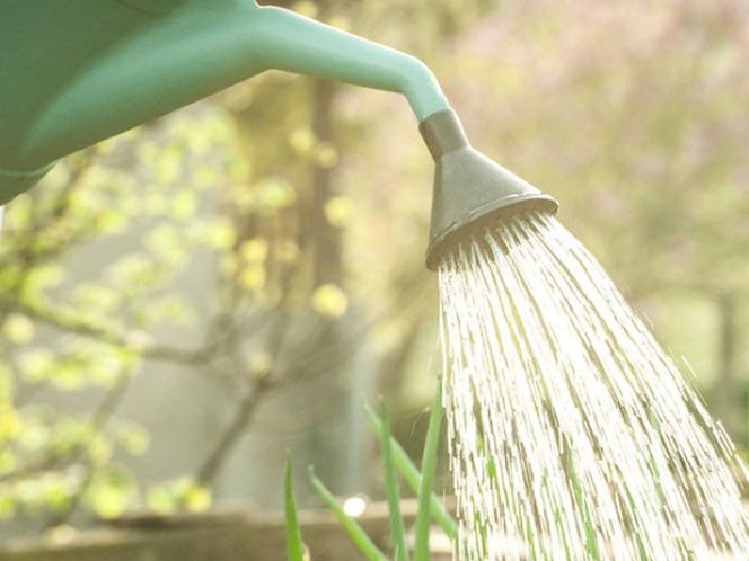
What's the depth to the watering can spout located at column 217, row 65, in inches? 71 in.
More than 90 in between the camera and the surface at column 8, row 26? No.
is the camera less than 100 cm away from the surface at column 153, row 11 No.
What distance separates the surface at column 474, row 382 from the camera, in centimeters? 191 cm.
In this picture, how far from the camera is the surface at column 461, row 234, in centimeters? 180 cm.
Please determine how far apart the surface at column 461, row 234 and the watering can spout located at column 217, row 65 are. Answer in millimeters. 226 mm.
